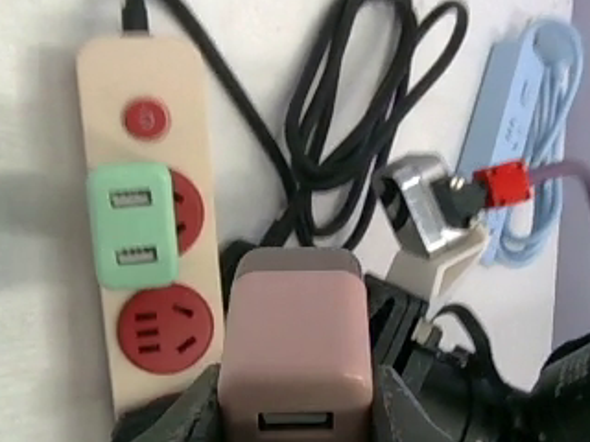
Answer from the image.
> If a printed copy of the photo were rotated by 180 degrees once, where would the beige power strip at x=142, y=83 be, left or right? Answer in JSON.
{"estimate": "right"}
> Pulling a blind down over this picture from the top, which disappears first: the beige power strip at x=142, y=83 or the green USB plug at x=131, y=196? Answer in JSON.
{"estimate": "the beige power strip"}
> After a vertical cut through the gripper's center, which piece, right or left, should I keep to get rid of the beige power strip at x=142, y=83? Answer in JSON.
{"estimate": "right"}
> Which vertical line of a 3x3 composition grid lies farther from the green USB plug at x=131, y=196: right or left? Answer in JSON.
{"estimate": "right"}
